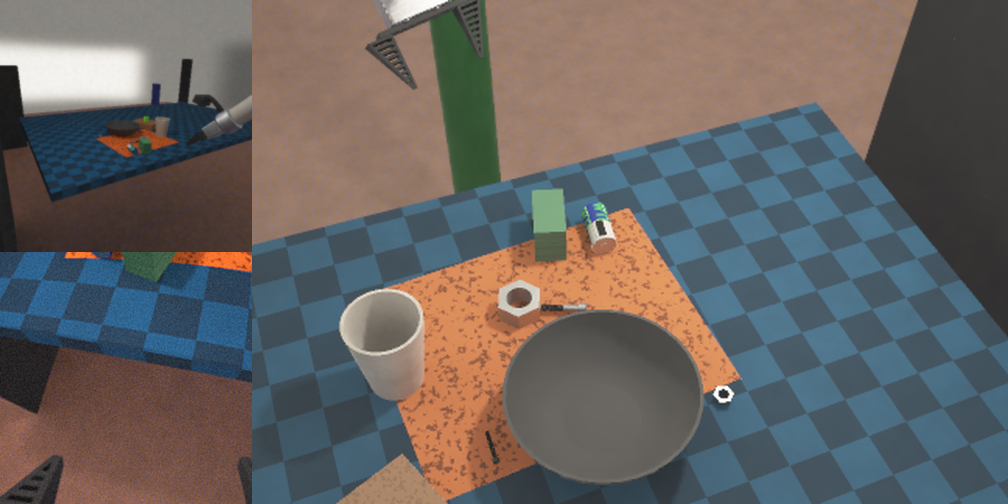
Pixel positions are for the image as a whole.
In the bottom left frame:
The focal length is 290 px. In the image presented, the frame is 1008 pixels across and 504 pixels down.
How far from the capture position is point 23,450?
1038 millimetres

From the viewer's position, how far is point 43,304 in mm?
264

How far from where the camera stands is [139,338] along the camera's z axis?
235mm

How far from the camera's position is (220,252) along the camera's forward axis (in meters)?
0.251

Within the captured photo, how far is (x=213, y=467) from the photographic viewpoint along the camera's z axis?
0.908 meters

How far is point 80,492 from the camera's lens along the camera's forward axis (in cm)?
95.6

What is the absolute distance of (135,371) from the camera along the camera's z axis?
1.063 metres

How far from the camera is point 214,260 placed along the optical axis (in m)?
0.249

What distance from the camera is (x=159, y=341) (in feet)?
0.760
